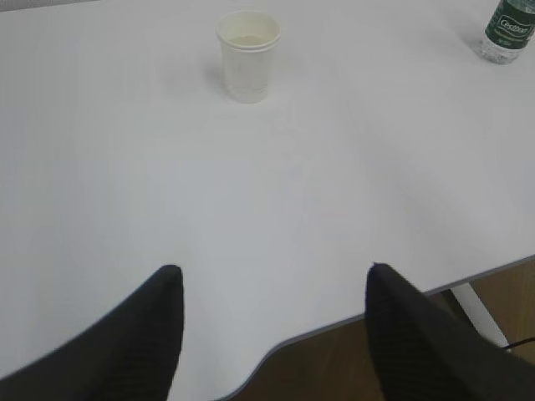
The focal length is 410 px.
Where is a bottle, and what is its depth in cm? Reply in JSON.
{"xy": [512, 25], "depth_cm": 55.3}
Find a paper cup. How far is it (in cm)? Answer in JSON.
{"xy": [247, 33], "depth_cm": 50.6}
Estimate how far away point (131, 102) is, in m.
0.51
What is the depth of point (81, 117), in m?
0.49
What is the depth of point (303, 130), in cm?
50.0
